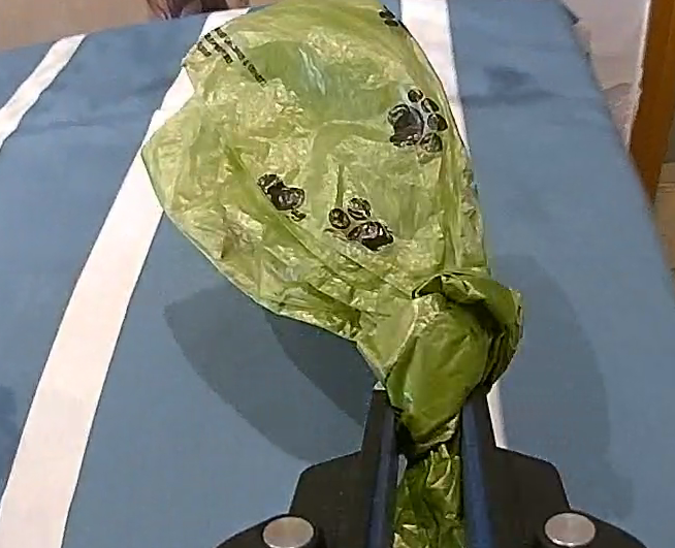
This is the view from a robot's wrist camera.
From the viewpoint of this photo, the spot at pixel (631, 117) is 85 cm away.
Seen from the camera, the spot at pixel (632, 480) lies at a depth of 16 cm.
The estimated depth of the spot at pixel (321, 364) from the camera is 20 cm.
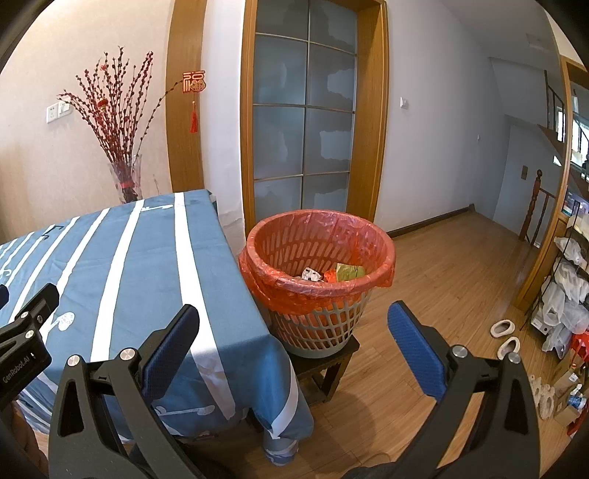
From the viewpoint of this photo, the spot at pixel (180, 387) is 20 cm away.
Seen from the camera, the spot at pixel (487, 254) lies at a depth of 174 cm.
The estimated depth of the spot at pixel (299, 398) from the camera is 29 cm.
